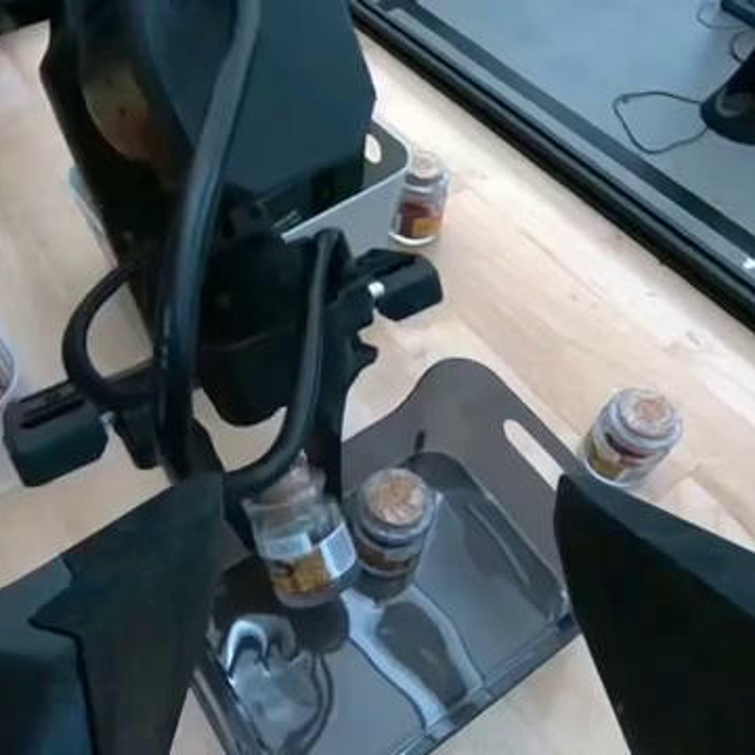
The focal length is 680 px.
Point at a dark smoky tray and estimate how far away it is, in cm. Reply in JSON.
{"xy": [355, 678], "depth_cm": 34.0}
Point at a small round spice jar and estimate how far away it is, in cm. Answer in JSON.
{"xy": [397, 500], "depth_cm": 32.7}
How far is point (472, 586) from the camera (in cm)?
36.5
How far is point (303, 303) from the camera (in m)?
0.208
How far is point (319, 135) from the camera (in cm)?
18.4
